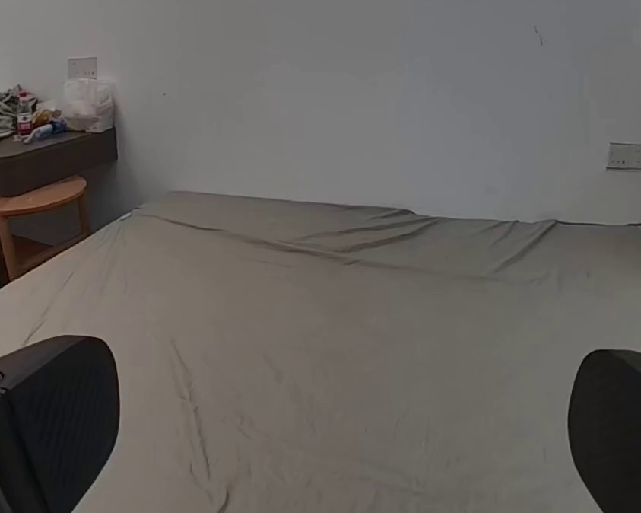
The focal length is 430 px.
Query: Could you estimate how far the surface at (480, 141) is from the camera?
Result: Roughly 4.4ft.
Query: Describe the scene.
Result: A bed covered with a plain, slightly wrinkled grey-beige sheet fills most of the view, against a pale wall. On the left, a dark desk holds a white plastic bag and assorted clutter, with a wooden stool beside it. Two dark gripper fingers show at the lower left and right edges.
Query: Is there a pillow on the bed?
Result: No, there is no pillow in view on the bed.
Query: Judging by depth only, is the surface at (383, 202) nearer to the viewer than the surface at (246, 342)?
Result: No
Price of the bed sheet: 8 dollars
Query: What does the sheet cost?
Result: The sheet costs 8 dollars.
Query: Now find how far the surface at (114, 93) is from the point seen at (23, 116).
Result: Around 1.3ft, point to point.
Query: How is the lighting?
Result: Dim and soft
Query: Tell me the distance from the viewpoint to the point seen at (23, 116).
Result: The camera is 4.6ft from the point seen at (23, 116).
